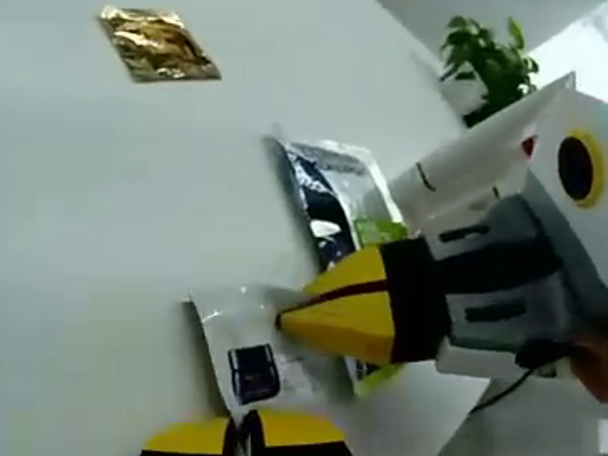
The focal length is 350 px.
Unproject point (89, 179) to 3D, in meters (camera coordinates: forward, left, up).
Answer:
(0.117, 0.081, 0.020)

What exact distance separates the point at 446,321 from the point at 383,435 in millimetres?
94

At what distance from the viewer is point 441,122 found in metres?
0.663

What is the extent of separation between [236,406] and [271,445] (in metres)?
0.049

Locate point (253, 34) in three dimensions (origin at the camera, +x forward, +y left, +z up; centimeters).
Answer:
(26.6, 3.6, 16.4)

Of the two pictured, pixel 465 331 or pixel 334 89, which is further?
pixel 334 89

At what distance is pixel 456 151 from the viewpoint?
257 mm

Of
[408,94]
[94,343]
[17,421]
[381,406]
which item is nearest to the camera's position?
[17,421]

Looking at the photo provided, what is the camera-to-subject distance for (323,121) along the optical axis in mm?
270

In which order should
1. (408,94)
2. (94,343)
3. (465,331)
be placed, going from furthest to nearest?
(408,94), (465,331), (94,343)

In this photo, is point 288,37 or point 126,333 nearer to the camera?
point 126,333

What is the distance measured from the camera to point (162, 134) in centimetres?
15.2

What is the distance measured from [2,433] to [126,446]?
4.1 centimetres

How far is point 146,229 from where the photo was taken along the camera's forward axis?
0.126 meters

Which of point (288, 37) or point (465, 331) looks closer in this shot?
point (465, 331)

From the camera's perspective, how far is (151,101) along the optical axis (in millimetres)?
156

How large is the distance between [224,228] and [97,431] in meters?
0.100

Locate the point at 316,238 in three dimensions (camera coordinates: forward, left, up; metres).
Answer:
(0.192, -0.007, -0.005)

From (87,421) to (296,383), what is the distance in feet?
0.292

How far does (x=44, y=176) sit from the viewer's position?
0.104m

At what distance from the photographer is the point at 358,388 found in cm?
17.0

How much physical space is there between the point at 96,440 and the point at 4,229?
76mm

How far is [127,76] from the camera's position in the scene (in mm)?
152
